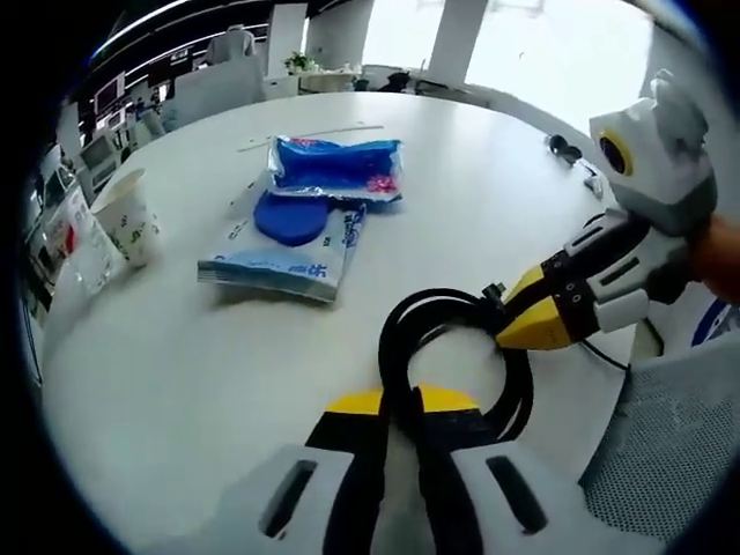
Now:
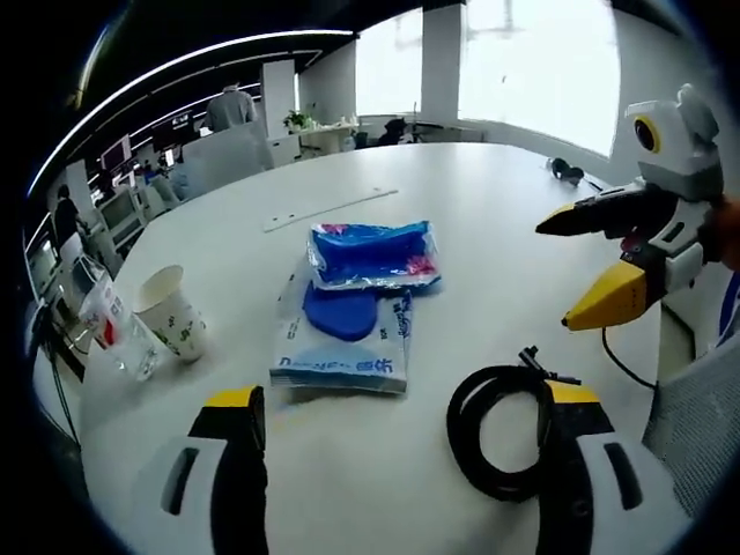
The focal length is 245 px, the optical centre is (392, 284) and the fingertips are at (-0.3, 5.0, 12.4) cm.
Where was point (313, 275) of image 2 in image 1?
[270, 182]
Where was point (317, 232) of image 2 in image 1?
[282, 141]
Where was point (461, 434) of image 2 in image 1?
[391, 352]
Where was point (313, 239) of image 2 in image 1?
[277, 147]
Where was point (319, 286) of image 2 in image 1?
[273, 191]
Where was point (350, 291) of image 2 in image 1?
[303, 199]
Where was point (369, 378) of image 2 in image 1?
[297, 279]
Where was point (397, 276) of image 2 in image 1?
[354, 190]
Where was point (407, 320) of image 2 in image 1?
[355, 232]
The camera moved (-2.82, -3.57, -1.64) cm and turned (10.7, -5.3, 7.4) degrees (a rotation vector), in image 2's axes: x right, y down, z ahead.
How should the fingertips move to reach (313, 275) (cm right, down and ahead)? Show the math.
Same point in image 1: (270, 182)
Lens distortion: too large to triangulate
Depth by eye ~ 24.0 cm
Right of the camera ~ -8.1 cm
Down from the camera ~ -1.0 cm
Offset = (right, down, depth) - fingertips = (-8.1, -1.0, 24.0) - (-0.3, 5.0, 12.4) = (-7.8, -6.0, 11.6) cm
Between the fingers? no
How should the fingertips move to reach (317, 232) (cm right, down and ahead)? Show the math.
Same point in image 1: (282, 141)
Lens distortion: too large to triangulate
Depth by eye ~ 24.7 cm
Right of the camera ~ -8.0 cm
Down from the camera ~ -5.5 cm
Offset = (right, down, depth) - fingertips = (-8.0, -5.5, 24.7) - (-0.3, 5.0, 12.4) = (-7.7, -10.5, 12.3) cm
Between the fingers? no
